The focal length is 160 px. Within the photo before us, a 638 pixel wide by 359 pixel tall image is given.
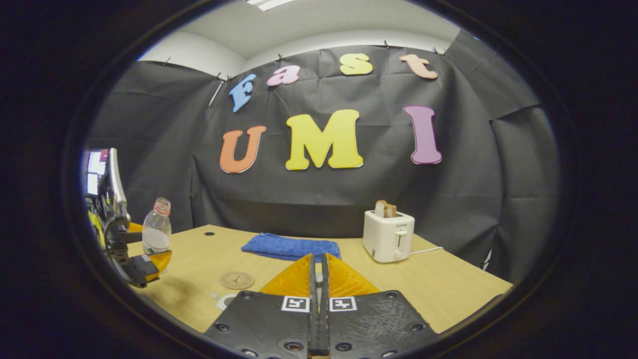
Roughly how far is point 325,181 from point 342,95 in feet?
1.711

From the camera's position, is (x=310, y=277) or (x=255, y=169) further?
(x=255, y=169)

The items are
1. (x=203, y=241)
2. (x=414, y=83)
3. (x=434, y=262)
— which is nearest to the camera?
(x=434, y=262)

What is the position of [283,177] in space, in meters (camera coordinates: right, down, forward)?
(-0.173, -0.028, 0.738)

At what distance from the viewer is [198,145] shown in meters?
0.881

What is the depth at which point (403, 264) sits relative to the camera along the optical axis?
14.92 inches

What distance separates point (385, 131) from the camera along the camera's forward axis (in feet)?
2.065

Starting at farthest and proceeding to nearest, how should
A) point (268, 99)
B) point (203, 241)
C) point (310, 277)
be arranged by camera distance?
point (268, 99), point (203, 241), point (310, 277)

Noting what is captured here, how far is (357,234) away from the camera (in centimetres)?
66.1

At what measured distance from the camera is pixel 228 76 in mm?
1074

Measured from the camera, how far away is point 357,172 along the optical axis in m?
0.653

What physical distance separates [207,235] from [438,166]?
1.123 m

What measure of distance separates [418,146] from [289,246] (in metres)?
0.674

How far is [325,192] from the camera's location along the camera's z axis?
0.680 meters

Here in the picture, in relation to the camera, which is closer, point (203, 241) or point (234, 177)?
point (203, 241)

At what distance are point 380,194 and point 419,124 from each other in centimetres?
39.1

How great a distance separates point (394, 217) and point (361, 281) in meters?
0.452

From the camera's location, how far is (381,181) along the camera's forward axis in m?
0.622

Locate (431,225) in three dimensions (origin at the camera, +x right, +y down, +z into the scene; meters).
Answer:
(0.488, 0.208, 0.553)

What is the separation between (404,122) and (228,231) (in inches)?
41.54

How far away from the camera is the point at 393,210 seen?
484 millimetres

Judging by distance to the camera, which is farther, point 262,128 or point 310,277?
point 262,128

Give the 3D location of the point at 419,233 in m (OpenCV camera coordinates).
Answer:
(0.447, 0.258, 0.588)
